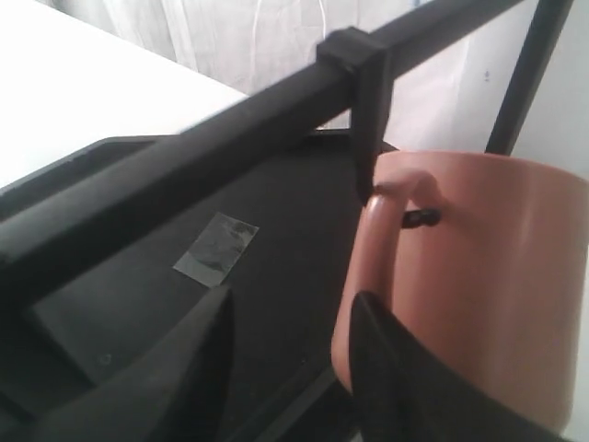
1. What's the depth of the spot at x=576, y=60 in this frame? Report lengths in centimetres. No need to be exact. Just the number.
45
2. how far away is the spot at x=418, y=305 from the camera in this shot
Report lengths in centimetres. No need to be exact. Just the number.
13
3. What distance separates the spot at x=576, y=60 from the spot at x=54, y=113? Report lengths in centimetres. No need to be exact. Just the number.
65
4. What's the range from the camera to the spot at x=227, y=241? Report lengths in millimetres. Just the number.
266
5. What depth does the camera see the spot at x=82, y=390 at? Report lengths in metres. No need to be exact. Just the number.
0.09
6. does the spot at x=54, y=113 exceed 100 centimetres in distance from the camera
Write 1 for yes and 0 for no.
0
